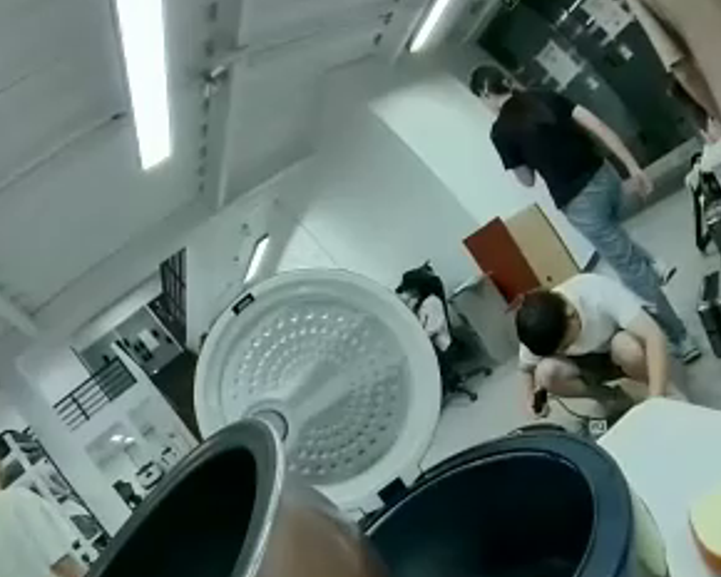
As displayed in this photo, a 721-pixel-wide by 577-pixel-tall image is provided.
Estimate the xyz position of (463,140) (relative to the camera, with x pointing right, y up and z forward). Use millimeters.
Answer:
(960, 1327, 3674)

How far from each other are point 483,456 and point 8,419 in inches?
145.87

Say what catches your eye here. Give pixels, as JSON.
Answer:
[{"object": "pot", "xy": [210, 523]}]

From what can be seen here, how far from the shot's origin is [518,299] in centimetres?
318.6

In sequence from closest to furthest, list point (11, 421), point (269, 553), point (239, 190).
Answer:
point (269, 553)
point (11, 421)
point (239, 190)

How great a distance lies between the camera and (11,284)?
1.978m

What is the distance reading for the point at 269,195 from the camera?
14.841 ft

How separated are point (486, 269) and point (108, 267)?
10.451 ft

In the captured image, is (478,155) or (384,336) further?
(478,155)

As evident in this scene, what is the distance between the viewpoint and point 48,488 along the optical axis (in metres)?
1.659

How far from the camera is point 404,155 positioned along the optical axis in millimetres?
3446

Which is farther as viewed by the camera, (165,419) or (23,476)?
(165,419)

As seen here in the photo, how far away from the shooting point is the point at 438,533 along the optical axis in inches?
13.59

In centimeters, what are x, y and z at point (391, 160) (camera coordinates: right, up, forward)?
(29.8, 110.6, 353.2)

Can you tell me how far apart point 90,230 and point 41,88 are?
1329 mm

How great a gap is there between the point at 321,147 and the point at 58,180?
8.419 ft

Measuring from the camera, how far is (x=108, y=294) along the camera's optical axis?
2765 mm

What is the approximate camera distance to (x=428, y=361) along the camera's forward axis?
1.411 ft
